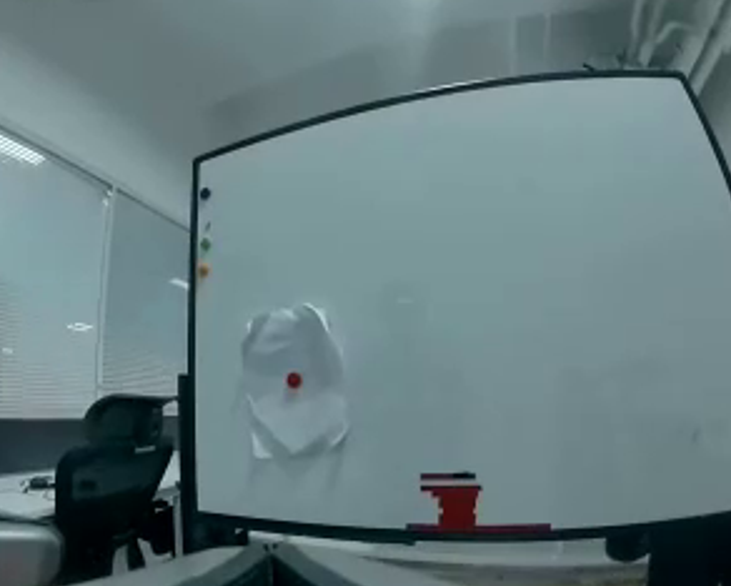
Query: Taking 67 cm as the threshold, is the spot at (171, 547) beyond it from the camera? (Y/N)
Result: Y
